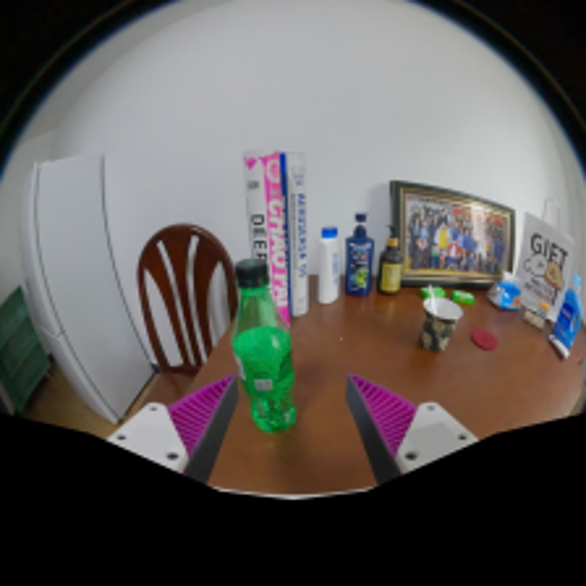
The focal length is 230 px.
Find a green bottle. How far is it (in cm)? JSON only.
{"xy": [260, 341], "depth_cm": 21.7}
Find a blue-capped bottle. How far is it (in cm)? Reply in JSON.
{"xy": [359, 247], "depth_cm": 60.4}
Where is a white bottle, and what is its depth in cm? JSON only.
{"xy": [328, 270], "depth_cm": 60.4}
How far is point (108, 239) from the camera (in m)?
0.904
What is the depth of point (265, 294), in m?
0.212
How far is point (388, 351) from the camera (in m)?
0.441
